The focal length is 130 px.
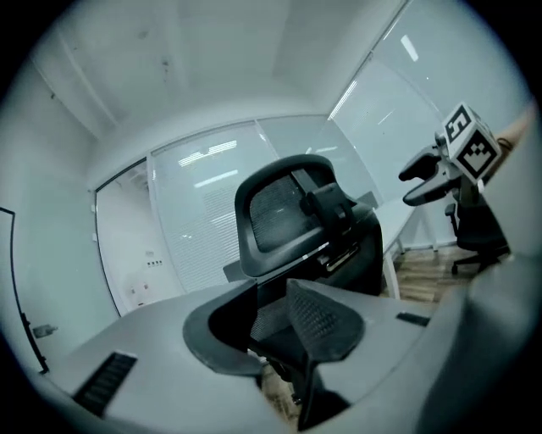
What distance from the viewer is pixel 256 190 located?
0.810 feet

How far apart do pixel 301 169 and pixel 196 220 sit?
3.416 feet

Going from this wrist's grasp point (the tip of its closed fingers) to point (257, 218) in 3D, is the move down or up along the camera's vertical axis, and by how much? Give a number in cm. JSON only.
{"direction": "up", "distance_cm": 5.0}

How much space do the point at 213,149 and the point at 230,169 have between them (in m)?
0.320

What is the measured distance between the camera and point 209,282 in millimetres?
918

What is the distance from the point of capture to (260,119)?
4.548 feet

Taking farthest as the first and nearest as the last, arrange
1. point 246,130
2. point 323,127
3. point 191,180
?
point 323,127 > point 246,130 > point 191,180

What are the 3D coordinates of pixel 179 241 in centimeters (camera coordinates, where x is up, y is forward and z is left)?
(-20.8, 94.2, 77.0)

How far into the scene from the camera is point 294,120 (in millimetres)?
1506

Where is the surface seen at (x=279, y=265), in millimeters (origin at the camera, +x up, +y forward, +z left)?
(-77, 192, -13)

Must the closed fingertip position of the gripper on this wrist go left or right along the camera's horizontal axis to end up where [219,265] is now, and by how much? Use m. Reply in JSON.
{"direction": "left", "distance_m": 0.424}

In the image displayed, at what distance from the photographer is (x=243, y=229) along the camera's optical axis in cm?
24.0

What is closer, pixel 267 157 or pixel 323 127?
pixel 267 157

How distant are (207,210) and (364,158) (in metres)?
2.141

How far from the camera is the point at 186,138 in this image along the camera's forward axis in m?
1.147

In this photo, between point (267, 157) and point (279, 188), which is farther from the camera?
point (267, 157)

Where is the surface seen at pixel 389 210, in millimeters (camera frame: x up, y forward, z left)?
(65, 1083, -1268)

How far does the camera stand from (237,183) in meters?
1.155

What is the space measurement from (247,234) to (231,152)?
1267mm

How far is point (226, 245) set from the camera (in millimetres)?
1012

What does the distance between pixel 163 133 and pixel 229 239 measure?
1534mm

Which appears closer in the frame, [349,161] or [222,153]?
[222,153]

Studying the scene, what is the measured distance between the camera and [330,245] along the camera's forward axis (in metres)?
0.198

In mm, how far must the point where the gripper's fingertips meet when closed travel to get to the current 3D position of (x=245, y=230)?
143

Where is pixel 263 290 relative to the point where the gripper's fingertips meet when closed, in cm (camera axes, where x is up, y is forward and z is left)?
(-7.2, 9.0, 2.0)

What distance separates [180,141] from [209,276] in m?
1.438

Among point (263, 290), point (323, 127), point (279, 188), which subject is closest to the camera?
point (263, 290)
